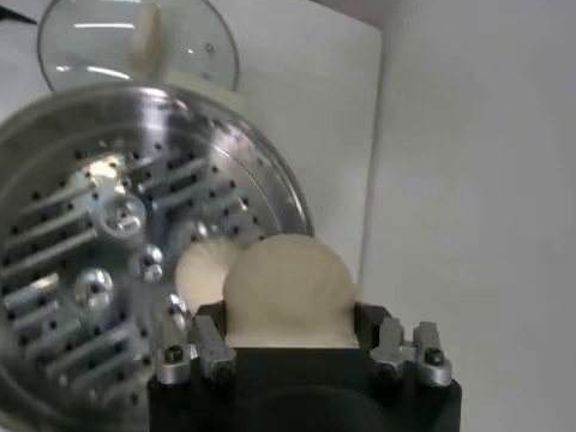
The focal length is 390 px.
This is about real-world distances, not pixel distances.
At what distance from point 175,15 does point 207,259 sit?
0.457 meters

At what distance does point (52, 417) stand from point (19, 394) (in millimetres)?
32

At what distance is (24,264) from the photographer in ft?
1.117

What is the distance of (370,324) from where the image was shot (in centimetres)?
19.0

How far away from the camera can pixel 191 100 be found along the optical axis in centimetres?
35.9

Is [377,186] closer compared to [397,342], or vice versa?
[397,342]

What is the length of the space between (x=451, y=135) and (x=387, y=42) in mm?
353

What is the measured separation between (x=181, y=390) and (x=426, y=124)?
51.5 centimetres

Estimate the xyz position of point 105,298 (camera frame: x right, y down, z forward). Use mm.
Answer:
(-170, 76, 356)

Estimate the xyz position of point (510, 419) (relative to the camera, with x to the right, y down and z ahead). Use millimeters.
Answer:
(177, 162, 316)

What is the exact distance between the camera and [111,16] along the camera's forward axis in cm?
58.1

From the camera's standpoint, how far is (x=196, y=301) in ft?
1.159

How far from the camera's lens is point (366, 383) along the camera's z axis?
0.147m

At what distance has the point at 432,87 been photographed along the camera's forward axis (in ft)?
1.872

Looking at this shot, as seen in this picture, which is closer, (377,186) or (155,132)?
(155,132)

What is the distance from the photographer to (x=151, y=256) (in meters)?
0.378

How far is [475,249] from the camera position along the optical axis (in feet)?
1.328

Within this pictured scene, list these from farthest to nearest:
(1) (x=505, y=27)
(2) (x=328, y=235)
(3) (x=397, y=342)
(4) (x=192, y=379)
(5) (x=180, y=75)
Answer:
(2) (x=328, y=235)
(1) (x=505, y=27)
(5) (x=180, y=75)
(3) (x=397, y=342)
(4) (x=192, y=379)

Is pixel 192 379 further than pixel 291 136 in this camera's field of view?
No

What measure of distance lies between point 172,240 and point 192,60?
1.136 feet

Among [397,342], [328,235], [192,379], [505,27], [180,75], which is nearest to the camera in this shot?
[192,379]

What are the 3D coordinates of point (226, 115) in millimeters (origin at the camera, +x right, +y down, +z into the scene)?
(-58, -93, 364)
